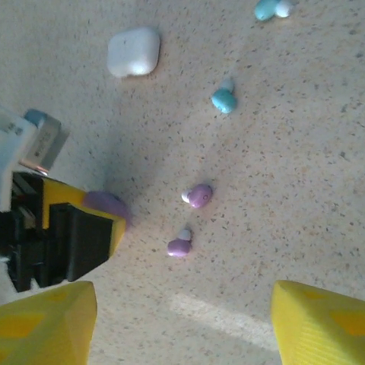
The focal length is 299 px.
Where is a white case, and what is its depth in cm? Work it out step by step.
Location: (133, 51)
Opposite edges: (131, 30), (136, 75)
Size in pixels = sqrt((136 - 131)^2 + (75 - 30)^2) = 45 px
Actual size: about 4.2 cm
Depth = focal length * actual size / size in pixels = 299 * 4.2 / 45 = 27.9 cm
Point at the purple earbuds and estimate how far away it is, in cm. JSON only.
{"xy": [179, 245], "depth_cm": 26.0}
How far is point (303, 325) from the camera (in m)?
0.07
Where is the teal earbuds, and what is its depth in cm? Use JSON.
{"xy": [224, 99], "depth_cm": 23.9}
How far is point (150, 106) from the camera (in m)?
0.29
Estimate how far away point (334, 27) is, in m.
0.21
